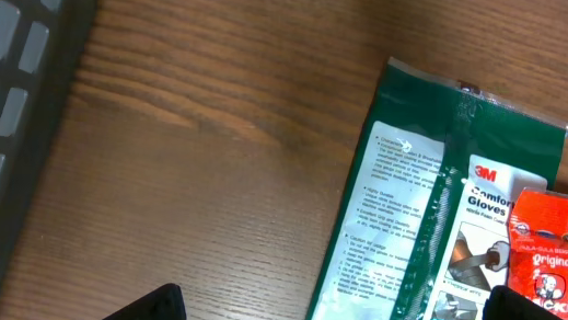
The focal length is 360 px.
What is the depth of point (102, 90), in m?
0.24
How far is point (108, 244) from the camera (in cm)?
23.9
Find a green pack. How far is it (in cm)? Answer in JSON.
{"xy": [454, 149], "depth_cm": 24.5}
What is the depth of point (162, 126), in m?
0.24
